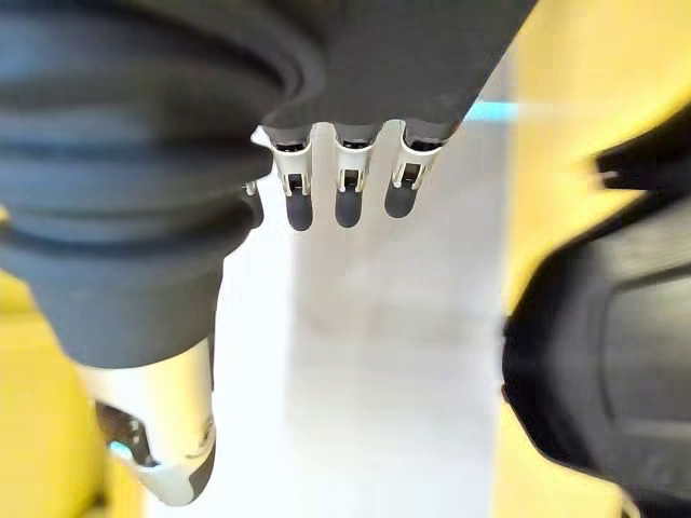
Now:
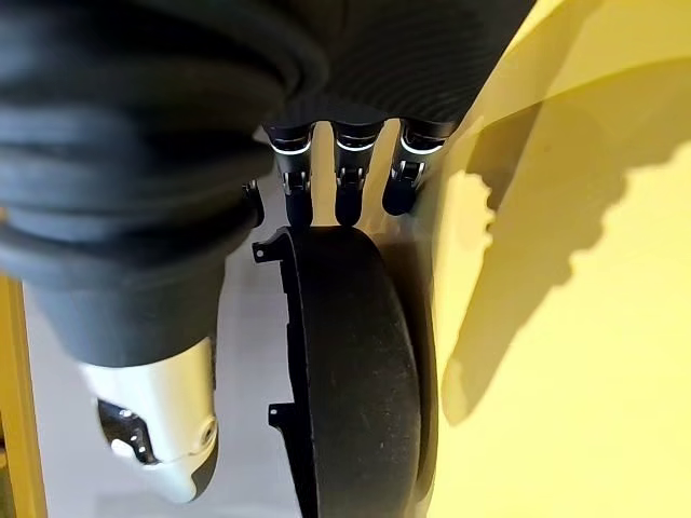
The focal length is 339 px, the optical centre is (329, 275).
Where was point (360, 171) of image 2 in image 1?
on the gripper
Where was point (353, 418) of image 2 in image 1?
out of view
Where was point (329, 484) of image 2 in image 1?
out of view
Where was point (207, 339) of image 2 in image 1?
on the gripper
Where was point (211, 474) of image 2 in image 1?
on the gripper
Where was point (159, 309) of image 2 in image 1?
on the gripper
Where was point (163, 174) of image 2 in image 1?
on the gripper
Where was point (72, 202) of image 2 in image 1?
on the gripper
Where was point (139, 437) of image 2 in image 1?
on the gripper
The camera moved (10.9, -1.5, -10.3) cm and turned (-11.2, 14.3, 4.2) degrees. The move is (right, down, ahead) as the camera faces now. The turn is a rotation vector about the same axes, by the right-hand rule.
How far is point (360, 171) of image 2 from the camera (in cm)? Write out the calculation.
In image 1: it moves with the camera, so can't triangulate
Depth ≈ 14.6 cm
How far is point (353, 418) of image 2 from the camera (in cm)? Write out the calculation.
In image 1: out of view, so can't triangulate
Depth ≈ 12.2 cm
